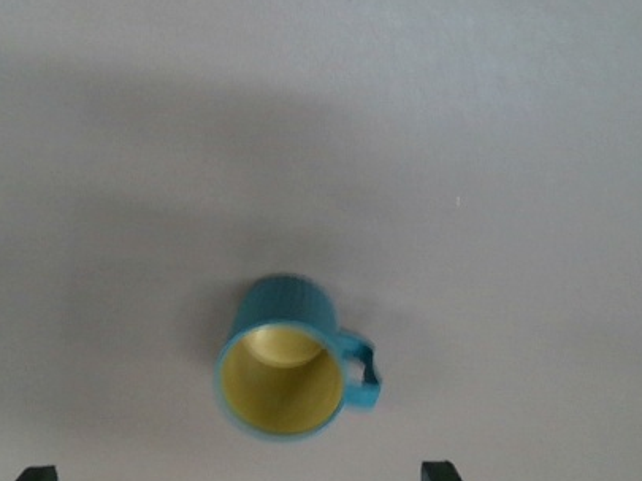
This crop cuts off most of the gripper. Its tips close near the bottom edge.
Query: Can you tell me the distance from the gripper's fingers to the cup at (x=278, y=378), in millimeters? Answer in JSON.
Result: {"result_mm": 291}
